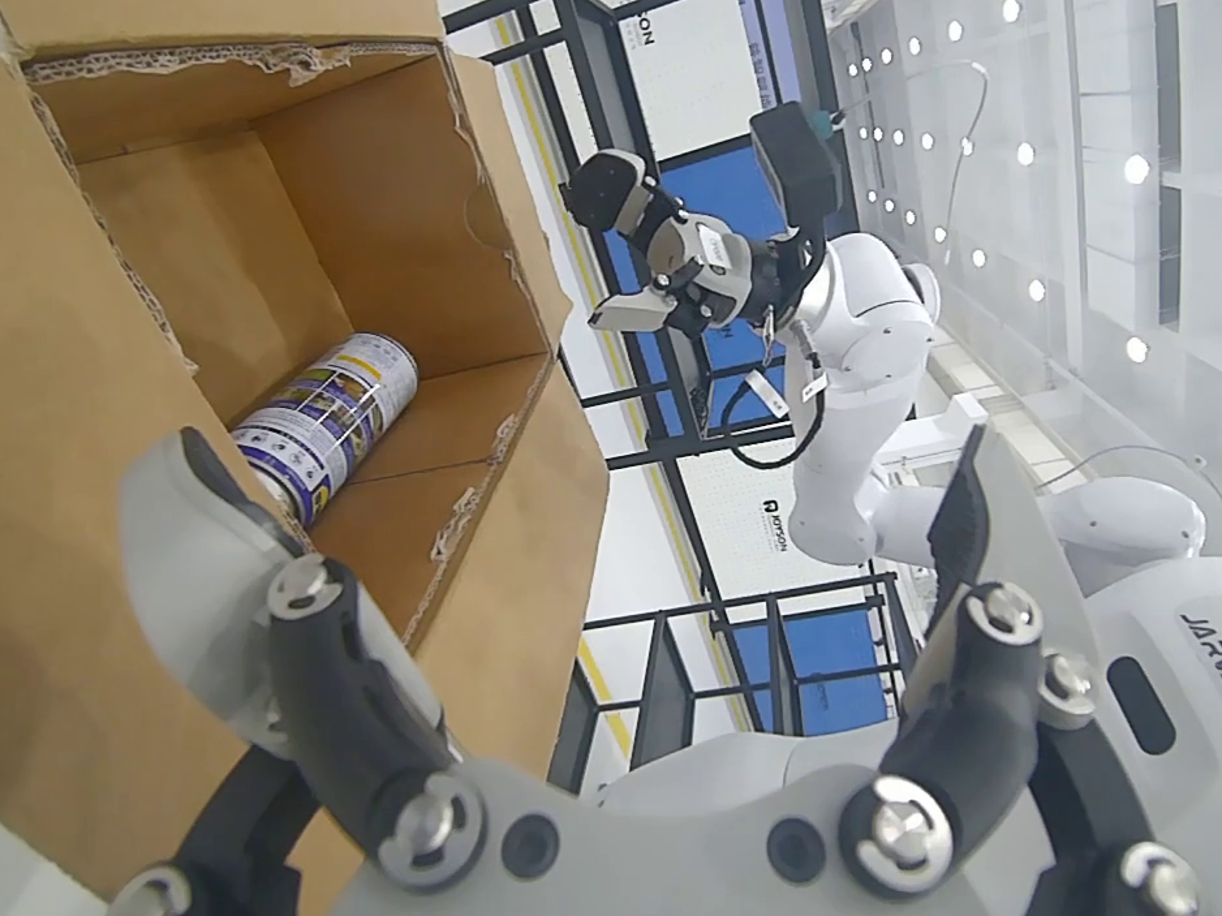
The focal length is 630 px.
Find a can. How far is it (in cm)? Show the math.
Location: (318, 426)
Opposite edges: (293, 378), (366, 451)
Span in pixels = √((366 - 293)² + (451 - 378)²) = 103 px
Physical span ≈ 6.1 cm
Depth = focal length × physical span / span in pixels = 630 × 6.1 / 103 = 37.3 cm
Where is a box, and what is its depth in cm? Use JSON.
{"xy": [226, 150], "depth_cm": 39.7}
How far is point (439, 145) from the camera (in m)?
0.430
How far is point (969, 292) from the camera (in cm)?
602.1
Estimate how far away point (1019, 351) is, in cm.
556.7
